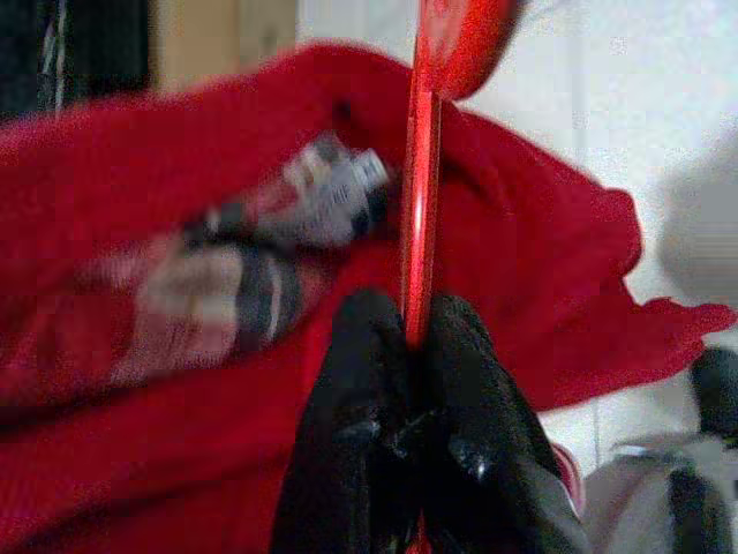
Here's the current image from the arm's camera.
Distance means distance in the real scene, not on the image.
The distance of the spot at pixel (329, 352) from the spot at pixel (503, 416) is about 2.7 centimetres.
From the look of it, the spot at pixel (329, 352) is 7.2 centimetres from the camera.
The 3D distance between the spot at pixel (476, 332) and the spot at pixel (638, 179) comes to 72.6 centimetres.
